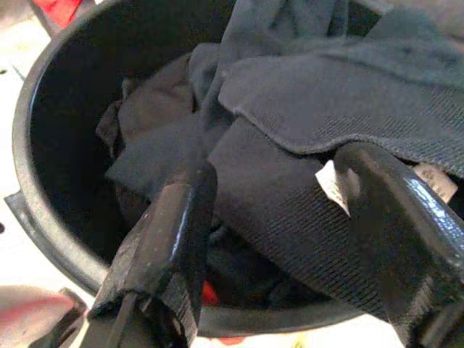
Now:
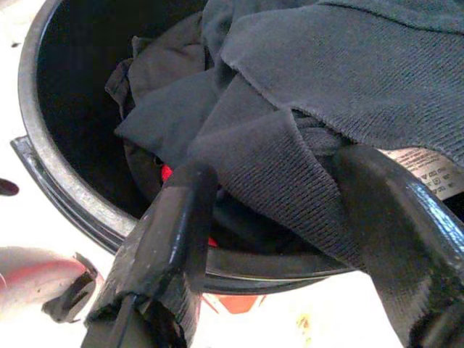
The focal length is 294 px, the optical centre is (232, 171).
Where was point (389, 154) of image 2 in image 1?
hidden
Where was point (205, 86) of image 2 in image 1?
[194, 128]
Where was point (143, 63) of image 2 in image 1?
[133, 104]
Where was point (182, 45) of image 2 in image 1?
[170, 86]
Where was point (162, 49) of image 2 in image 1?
[151, 90]
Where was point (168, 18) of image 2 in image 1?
[156, 61]
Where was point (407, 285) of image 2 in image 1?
on the gripper
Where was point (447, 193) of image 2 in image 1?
hidden
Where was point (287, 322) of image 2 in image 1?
out of view
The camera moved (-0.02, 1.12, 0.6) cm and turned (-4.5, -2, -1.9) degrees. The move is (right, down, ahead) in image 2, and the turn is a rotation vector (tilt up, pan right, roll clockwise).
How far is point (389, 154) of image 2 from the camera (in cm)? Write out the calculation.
In image 1: hidden, so can't triangulate
Depth ~ 11.0 cm
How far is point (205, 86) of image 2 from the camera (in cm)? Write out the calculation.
In image 1: (194, 128)
Lens distortion: small
Corrected for the turn = (194, 128) rotated by (4.5, 2, 1.9) degrees = (206, 103)
Disparity in y = 103 - 86 = 17 px
Pixels from centre = 103 - 171 = -68 px
Depth = (focal length * move down - pixels from centre * move ahead) / disparity = (294 * 1.12 - (-68) * 0.6) / 17 = (329.28 - (-40.8)) / 17 = 370.08 / 17 = 21.8 cm
